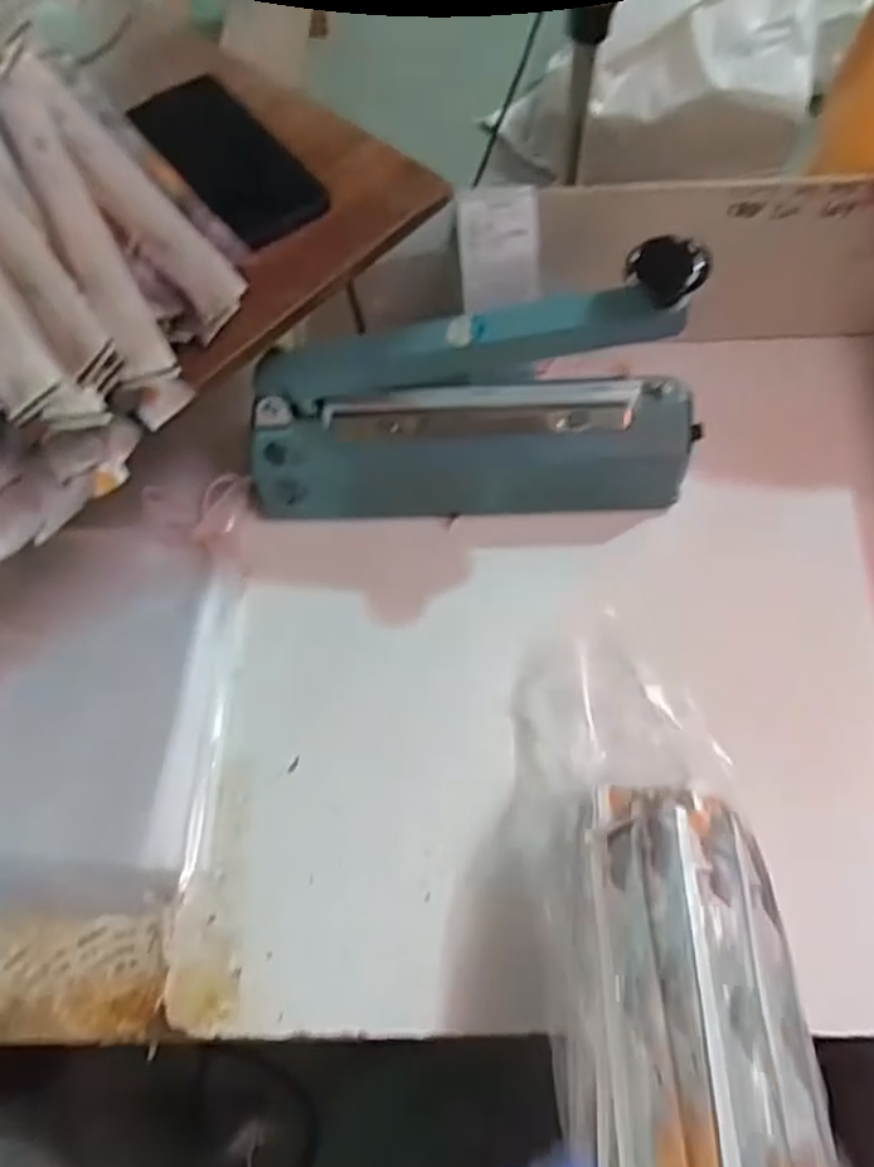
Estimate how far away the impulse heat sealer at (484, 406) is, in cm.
52.2
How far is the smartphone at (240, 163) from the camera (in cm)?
52.5
